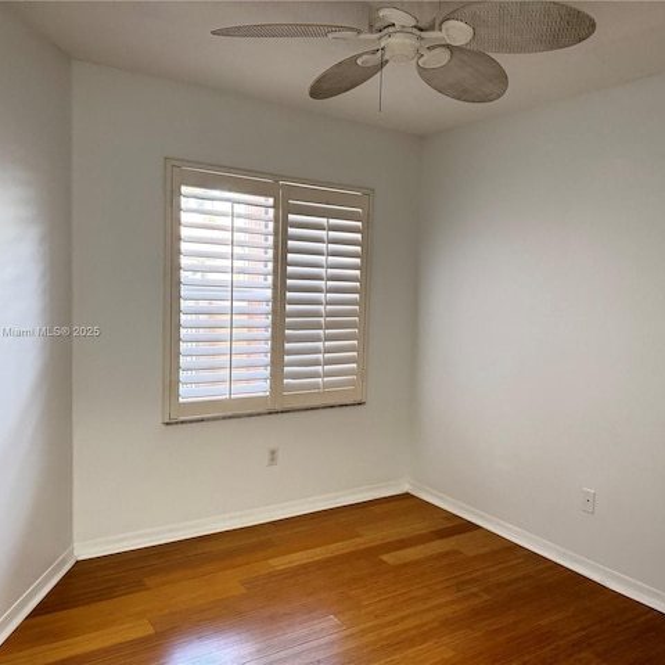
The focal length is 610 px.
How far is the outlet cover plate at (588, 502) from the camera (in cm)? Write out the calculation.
Edge pixels: (589, 488), (588, 513)
Physical size ≈ 12.4 cm
Size in pixels = √((589 − 588)² + (513 − 488)²) = 25 px
Depth = focal length × physical size / size in pixels = 610 × 12.4 / 25 = 302.6 cm
